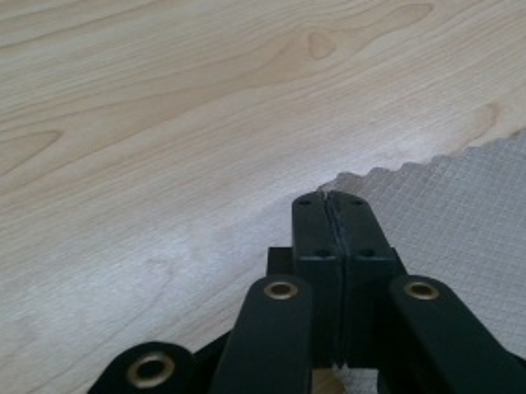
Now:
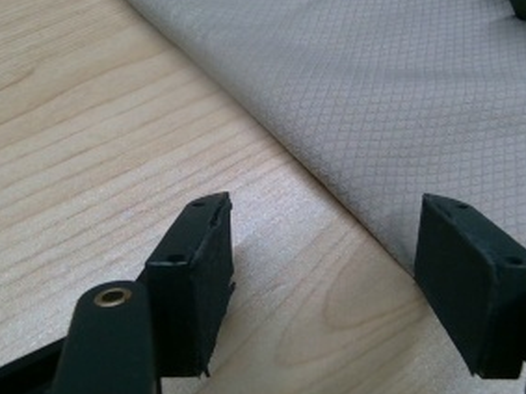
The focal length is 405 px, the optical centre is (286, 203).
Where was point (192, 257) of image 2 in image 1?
on the gripper
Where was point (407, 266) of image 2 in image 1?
moved
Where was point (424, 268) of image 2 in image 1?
on the gripper
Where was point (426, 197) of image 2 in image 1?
on the gripper
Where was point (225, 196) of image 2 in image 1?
on the gripper
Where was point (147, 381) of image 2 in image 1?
on the gripper
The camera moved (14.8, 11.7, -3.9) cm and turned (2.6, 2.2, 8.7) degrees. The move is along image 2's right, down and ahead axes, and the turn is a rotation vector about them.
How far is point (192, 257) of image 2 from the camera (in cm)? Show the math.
Match in image 1: it moves with the camera, so can't triangulate
Estimated depth ≈ 6.9 cm
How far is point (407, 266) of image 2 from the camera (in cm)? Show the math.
Match in image 1: it moved, so can't triangulate
Estimated depth ≈ 10.8 cm
